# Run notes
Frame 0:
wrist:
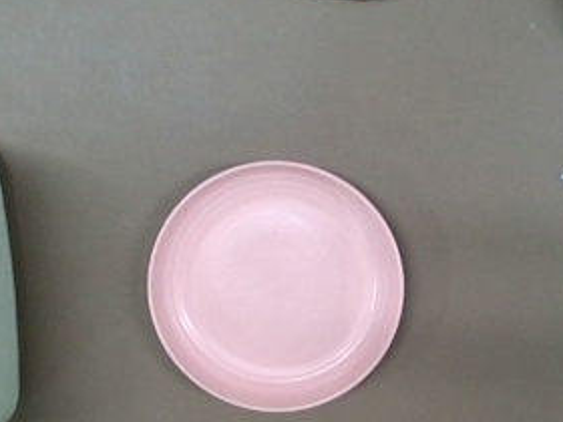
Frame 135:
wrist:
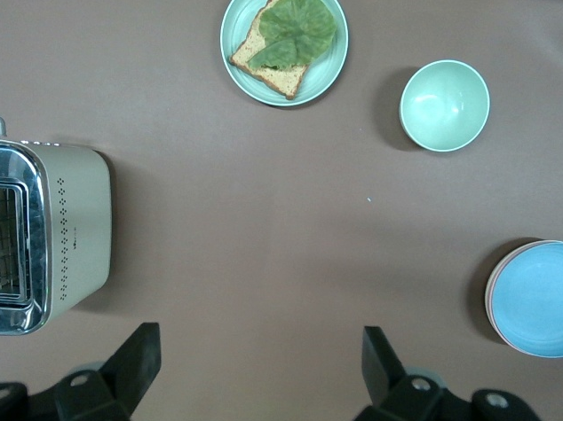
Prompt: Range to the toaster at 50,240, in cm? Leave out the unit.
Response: 43.3

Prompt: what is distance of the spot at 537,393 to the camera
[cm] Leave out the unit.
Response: 62.5

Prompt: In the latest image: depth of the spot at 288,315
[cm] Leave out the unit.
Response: 61.2

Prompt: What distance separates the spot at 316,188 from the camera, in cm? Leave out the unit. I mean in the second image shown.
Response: 58.5

